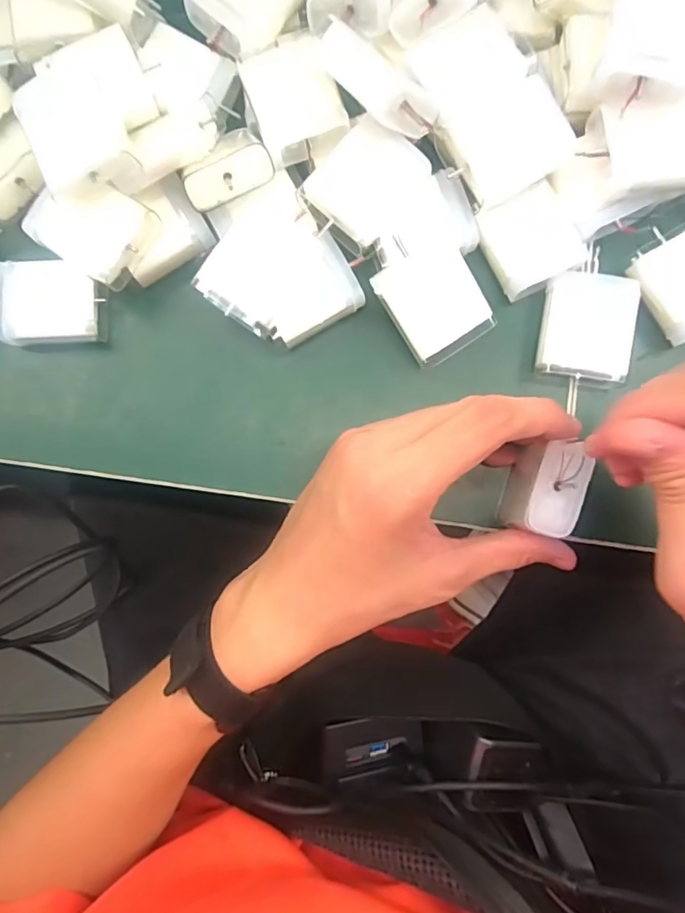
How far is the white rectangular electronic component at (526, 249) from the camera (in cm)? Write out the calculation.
Edges: (498, 204), (543, 288)
Real size ≈ 4.8 cm
Size in the image = sqrt((543 - 498)^2 + (288 - 204)^2) = 95 px
Focal length ≈ 530 px
Depth = focal length * real size / size in the image = 530 * 4.8 / 95 = 26.8 cm
